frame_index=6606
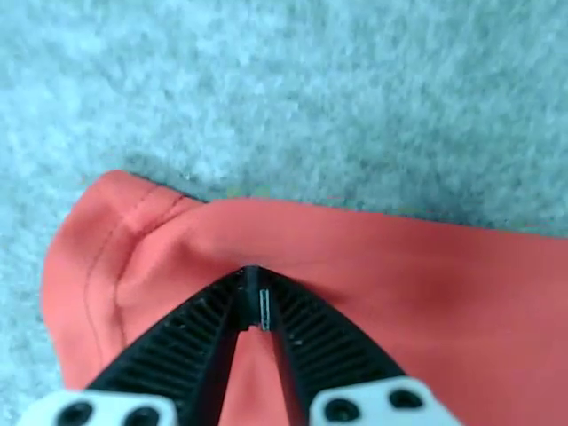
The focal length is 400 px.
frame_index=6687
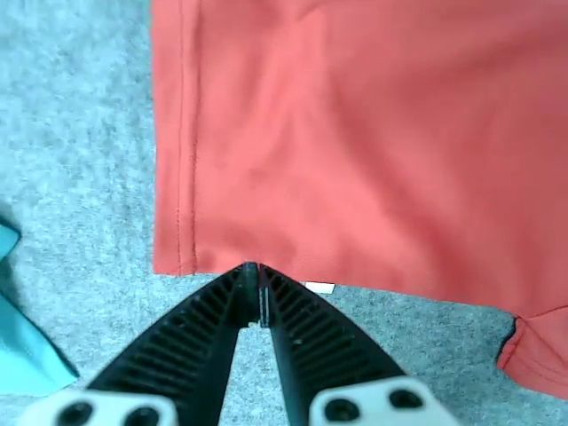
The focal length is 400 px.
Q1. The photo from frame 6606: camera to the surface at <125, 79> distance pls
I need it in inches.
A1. 3.9

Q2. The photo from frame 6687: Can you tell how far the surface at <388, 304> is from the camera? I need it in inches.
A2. 8.7

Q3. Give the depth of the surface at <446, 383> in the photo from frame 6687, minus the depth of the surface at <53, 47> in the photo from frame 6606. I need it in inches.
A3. 5.6

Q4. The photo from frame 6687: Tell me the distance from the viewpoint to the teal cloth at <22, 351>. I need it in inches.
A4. 8.7

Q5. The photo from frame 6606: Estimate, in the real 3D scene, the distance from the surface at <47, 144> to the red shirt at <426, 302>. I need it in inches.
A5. 4.5

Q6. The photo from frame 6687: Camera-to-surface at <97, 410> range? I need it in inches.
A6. 2.8

